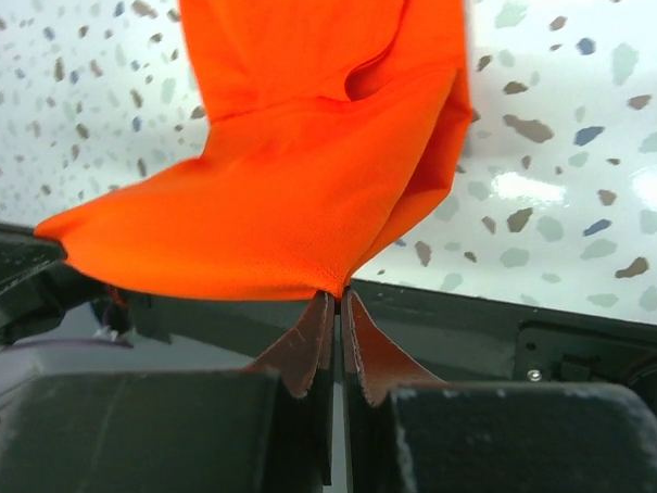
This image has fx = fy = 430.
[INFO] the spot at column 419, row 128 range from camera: 225 mm
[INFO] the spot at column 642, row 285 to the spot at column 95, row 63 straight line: 518 mm
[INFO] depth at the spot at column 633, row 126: 235 mm
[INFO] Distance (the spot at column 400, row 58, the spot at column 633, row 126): 146 mm
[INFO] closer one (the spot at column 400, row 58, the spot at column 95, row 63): The spot at column 400, row 58
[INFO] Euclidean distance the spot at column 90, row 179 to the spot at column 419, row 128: 440 mm
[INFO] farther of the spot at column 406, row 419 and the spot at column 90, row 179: The spot at column 90, row 179
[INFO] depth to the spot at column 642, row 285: 258 mm
